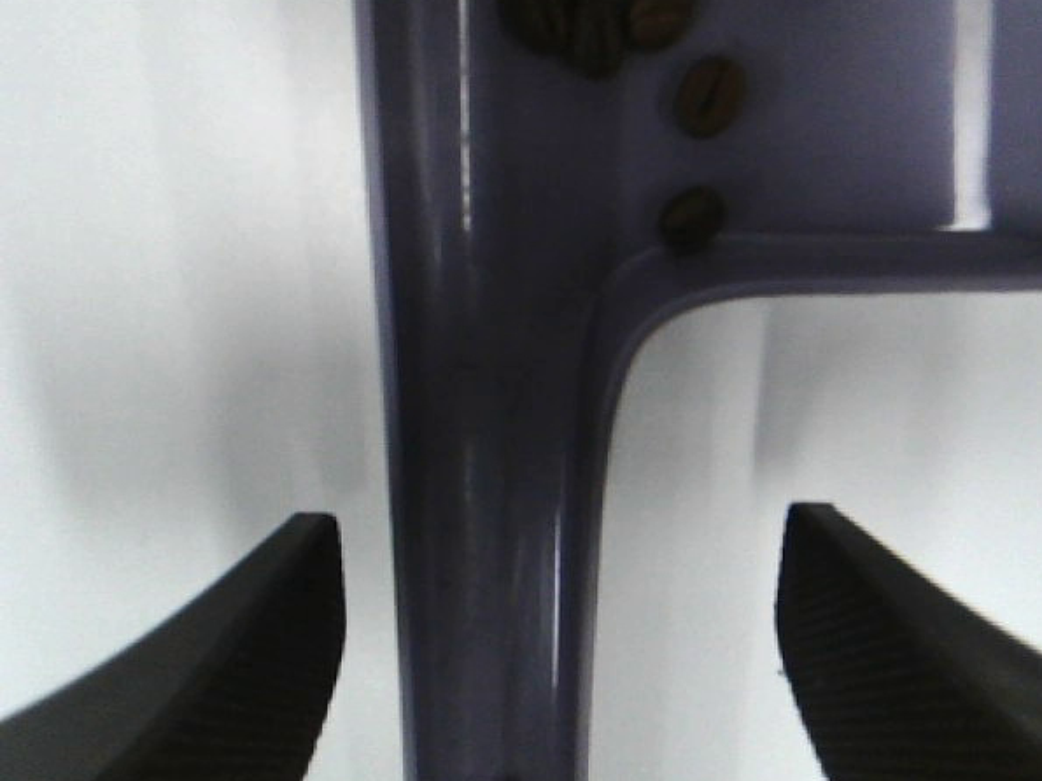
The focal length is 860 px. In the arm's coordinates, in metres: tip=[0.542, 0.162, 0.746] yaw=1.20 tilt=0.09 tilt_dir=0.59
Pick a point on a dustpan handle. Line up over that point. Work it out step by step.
Dustpan handle: at (482, 489)
Where the gripper would land: (544, 485)
Gap right in the picture ≈ -0.010 m
Gap up in the picture ≈ 0.000 m
Picture right, in the arm's axes = (cos(yaw), sin(yaw)) = (cos(1.20), sin(1.20)) = (0.362, 0.932)
Picture up, in the arm's axes = (-sin(yaw), cos(yaw)) = (-0.932, 0.362)
Move = gap right * picture right + gap up * picture up = -0.010 * (0.362, 0.932) + 0.000 * (-0.932, 0.362) = (-0.004, -0.009) m
Goal = tip + move = (0.542, 0.162) + (-0.004, -0.009) = (0.538, 0.153) m
Distance to move = sqrt((-0.004)^2 + (-0.009)^2) = 0.010 m
Lined up before the move (within 0.02 m)? 0.010 < 0.02, so yes
